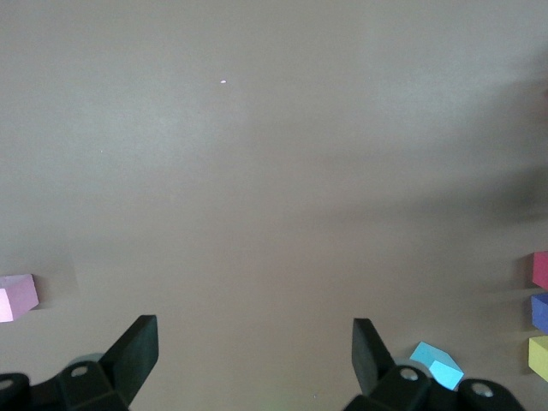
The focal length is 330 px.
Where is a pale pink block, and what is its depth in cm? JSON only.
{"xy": [18, 291], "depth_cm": 56.7}
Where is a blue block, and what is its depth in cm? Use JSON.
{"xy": [443, 368], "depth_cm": 58.1}
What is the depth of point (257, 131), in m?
0.551
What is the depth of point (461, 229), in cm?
59.1
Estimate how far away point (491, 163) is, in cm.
56.7
